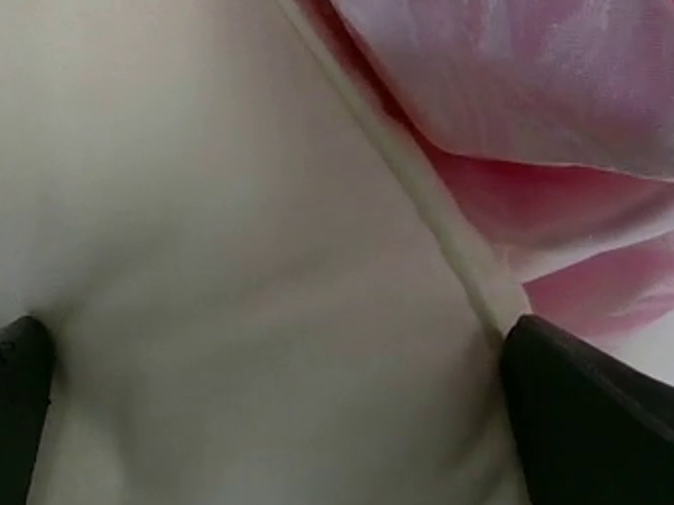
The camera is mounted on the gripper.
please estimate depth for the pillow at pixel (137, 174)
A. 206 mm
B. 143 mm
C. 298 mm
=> B.
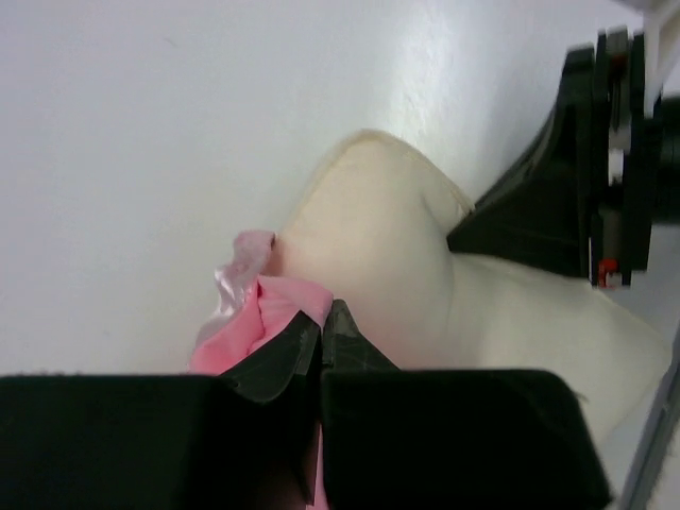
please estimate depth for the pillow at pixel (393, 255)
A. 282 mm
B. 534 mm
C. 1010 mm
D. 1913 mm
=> A.
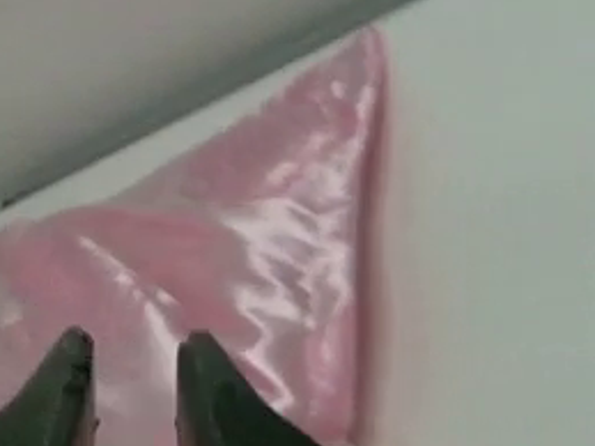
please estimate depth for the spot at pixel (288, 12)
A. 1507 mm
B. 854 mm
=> B.
